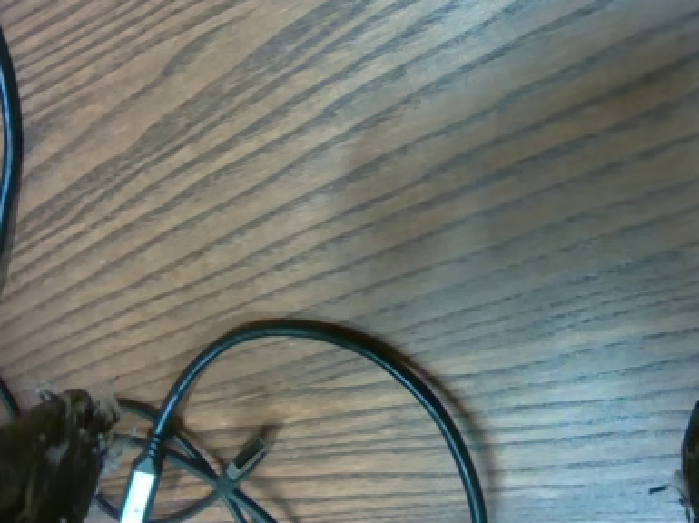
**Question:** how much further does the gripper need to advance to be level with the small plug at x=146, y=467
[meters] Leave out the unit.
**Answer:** 0.087

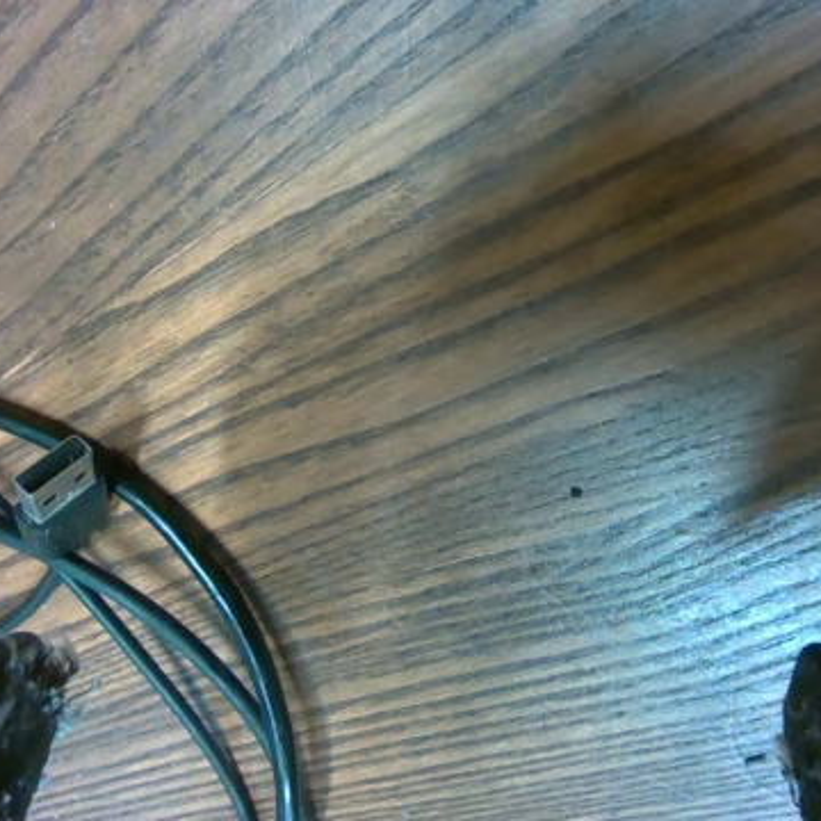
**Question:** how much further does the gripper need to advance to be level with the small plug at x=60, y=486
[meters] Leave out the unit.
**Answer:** 0.048

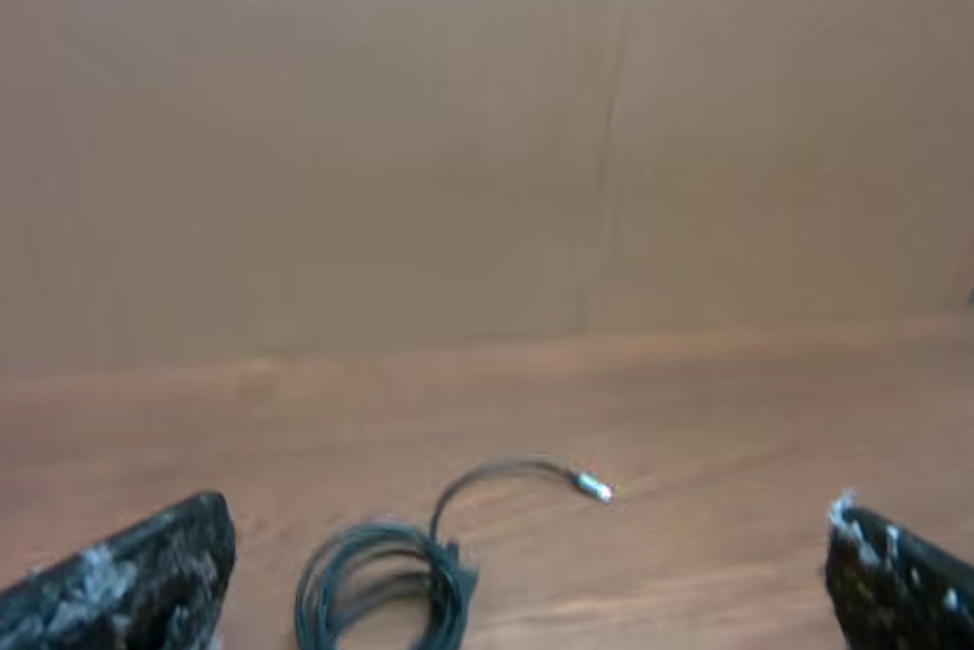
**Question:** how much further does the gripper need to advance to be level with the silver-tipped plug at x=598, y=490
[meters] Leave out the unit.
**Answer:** 0.330

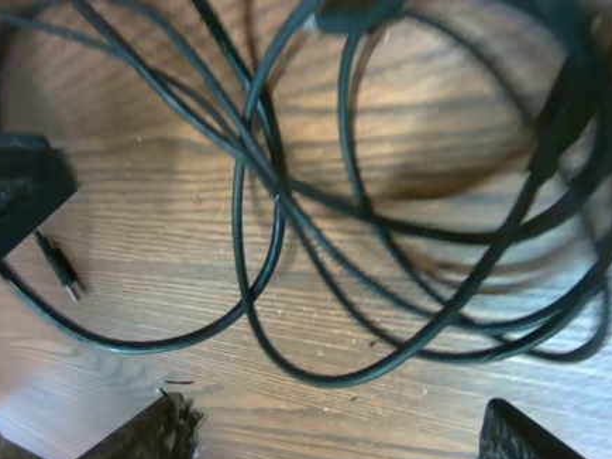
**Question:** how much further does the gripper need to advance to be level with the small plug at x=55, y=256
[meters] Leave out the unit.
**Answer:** 0.216

